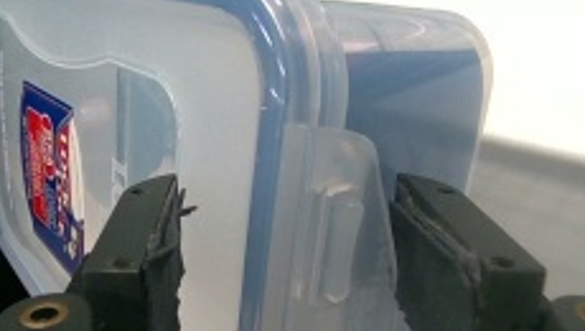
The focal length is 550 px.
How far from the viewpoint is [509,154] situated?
0.435m

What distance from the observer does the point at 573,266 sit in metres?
0.358

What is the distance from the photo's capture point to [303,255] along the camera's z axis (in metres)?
0.087

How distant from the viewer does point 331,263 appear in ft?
0.296

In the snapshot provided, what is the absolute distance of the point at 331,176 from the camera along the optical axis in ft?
0.285

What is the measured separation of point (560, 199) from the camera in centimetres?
39.2

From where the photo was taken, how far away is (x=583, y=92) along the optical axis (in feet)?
1.476

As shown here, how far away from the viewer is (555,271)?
35.9 cm

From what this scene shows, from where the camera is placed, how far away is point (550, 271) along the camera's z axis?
0.360 m

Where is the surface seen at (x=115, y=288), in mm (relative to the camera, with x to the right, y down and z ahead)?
(-22, 15, 67)
